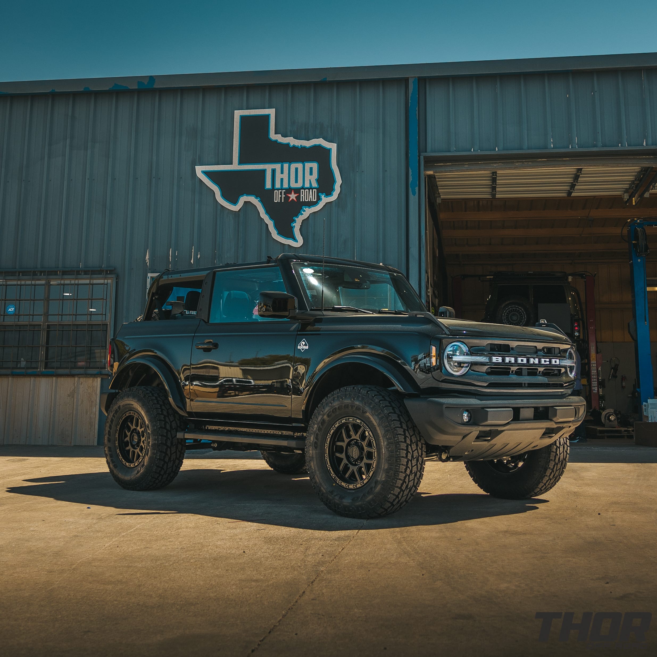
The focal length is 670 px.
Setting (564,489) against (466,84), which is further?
(466,84)

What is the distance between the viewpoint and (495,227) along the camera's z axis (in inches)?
835

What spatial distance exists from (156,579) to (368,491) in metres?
1.68

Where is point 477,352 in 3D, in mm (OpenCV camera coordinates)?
(1000, 163, 4512)

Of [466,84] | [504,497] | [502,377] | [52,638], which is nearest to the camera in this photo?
[52,638]

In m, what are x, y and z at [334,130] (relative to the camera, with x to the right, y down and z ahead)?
(0.11, -3.41, 11.59)

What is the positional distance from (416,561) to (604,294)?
25.2 metres

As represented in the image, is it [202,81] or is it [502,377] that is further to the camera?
[202,81]

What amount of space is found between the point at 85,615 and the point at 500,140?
10195 millimetres

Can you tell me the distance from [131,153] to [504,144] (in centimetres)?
647

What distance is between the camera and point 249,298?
5.69 m

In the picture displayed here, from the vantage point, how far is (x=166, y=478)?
594 centimetres

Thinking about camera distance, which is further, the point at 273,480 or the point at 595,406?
the point at 595,406

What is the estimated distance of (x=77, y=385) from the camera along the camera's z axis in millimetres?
11523

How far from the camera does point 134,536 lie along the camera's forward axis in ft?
13.4

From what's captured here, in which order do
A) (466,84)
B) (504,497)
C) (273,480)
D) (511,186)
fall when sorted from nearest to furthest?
(504,497) < (273,480) < (466,84) < (511,186)

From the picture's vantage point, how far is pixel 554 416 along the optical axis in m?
4.73

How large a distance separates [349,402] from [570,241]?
2079 centimetres

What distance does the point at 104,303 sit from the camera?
1162 cm

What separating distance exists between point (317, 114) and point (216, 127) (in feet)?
5.89

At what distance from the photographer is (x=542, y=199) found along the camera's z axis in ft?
59.3

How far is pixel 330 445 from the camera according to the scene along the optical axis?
4.67 metres

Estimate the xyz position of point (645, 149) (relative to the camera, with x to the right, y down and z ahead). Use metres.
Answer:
(5.10, -2.87, 10.82)
